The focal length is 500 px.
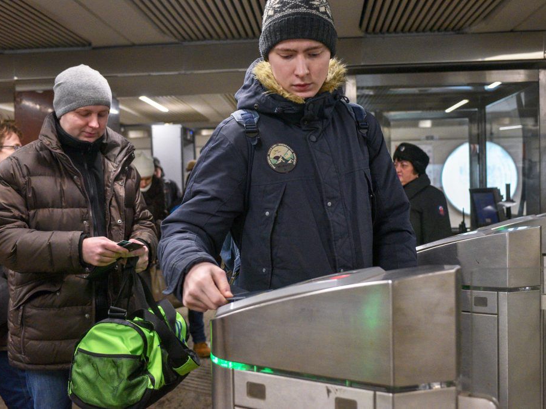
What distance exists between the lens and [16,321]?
171cm

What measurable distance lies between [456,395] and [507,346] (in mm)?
595

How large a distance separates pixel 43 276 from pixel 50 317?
0.46 ft

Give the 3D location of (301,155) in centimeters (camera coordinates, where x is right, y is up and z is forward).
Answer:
(7, 11, 118)

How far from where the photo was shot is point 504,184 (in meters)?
5.02

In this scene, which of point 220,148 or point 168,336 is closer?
point 220,148

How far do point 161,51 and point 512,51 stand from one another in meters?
3.24

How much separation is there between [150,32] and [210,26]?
0.57 m

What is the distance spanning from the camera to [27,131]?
5.00 m

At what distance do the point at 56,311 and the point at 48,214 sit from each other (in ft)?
1.11

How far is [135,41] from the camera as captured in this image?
15.6ft

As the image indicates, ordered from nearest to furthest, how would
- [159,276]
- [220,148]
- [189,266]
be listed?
1. [189,266]
2. [220,148]
3. [159,276]

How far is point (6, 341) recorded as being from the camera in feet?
7.17

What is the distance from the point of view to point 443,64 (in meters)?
4.63

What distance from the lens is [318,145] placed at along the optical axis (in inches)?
46.6

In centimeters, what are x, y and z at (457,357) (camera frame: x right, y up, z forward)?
(25, -20, 67)

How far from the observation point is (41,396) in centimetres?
171

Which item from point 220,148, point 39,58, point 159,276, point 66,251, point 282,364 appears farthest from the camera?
point 39,58

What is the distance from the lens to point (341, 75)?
1.27m

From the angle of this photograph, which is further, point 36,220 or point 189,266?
point 36,220

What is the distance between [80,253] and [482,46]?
4.15 meters

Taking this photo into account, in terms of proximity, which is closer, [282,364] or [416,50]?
[282,364]

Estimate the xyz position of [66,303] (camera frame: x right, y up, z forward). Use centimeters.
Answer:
(-70, -34, 172)
